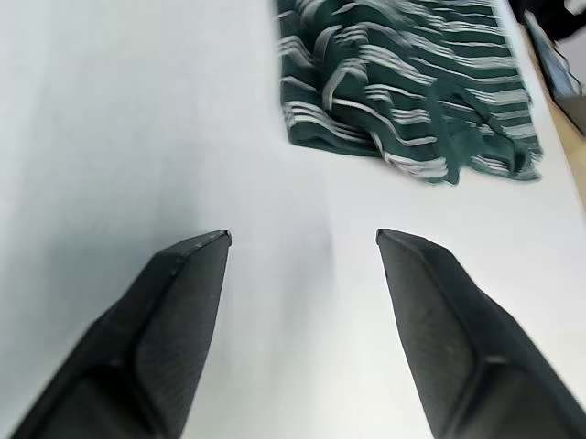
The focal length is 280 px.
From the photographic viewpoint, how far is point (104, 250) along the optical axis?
101mm

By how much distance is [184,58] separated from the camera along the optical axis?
0.453 feet

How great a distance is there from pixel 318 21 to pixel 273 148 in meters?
0.094

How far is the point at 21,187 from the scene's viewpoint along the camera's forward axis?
0.095 metres

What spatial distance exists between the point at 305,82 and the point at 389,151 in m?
0.063

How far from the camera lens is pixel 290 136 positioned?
0.495 ft

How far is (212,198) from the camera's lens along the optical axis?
123mm

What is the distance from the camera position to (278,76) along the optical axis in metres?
0.158

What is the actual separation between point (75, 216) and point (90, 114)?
0.143 feet

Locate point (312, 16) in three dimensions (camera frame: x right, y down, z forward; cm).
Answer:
(1.0, -13.2, 17.1)

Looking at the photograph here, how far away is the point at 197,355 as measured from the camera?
2.96 inches

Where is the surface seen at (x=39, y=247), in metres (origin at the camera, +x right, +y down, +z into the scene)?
(-0.086, 0.005, 0.093)

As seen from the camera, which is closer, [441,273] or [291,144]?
[441,273]

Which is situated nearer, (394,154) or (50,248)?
(50,248)

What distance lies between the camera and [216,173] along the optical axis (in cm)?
12.7

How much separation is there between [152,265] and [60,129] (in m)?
0.085

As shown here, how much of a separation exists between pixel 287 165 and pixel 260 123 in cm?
2.6

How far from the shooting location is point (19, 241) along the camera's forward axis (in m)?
0.091

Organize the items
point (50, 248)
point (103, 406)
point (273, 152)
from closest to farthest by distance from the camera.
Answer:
point (103, 406), point (50, 248), point (273, 152)

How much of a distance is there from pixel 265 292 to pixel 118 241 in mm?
59

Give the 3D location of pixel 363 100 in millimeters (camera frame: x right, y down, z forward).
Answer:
(39, -77, 162)

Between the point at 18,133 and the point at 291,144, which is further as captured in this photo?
the point at 291,144

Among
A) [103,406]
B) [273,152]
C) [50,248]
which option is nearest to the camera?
[103,406]
